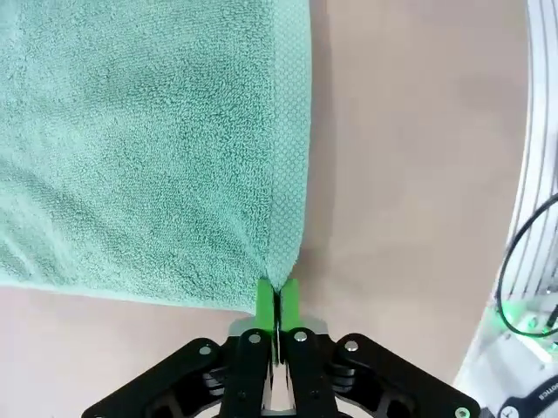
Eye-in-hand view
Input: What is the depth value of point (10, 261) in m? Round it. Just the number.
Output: 0.16
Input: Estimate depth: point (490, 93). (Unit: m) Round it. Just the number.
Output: 0.14
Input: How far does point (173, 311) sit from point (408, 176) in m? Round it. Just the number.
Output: 0.16
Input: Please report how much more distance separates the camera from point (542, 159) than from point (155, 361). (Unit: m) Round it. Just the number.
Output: 0.09
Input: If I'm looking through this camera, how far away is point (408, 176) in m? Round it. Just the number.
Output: 0.16
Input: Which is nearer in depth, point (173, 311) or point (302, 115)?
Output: point (302, 115)
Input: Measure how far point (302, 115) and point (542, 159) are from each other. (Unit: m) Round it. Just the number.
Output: 0.36
